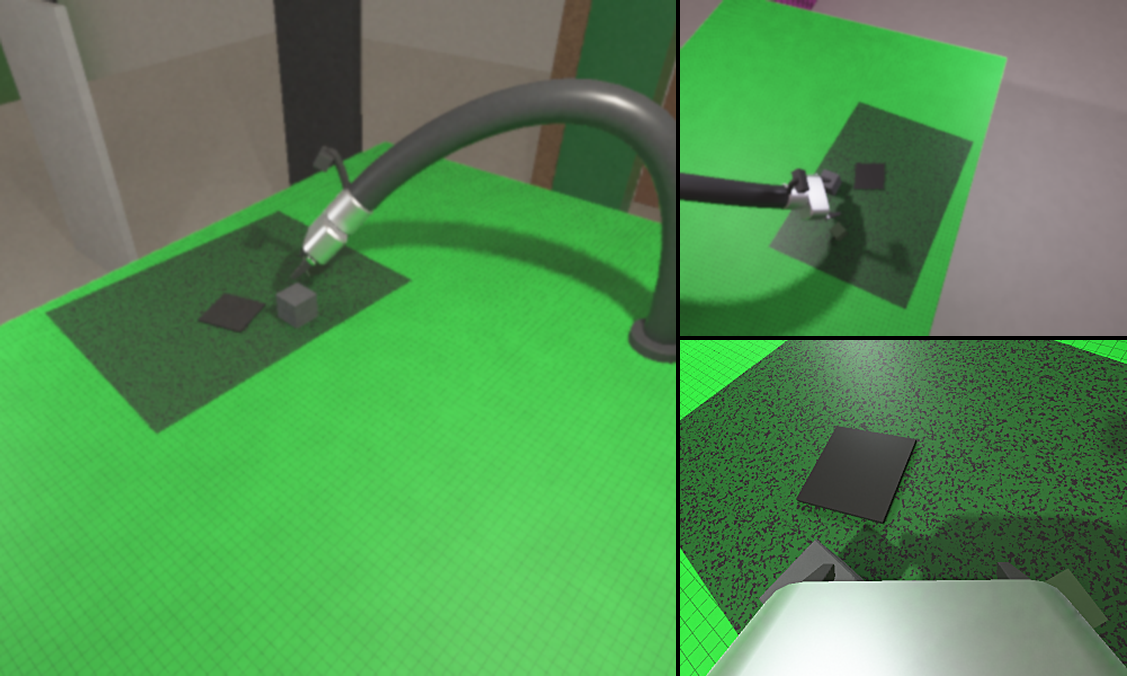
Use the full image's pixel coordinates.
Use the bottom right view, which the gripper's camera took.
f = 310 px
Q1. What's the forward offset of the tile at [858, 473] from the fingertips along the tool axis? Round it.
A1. 4 inches

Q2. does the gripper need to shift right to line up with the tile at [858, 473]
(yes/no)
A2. No

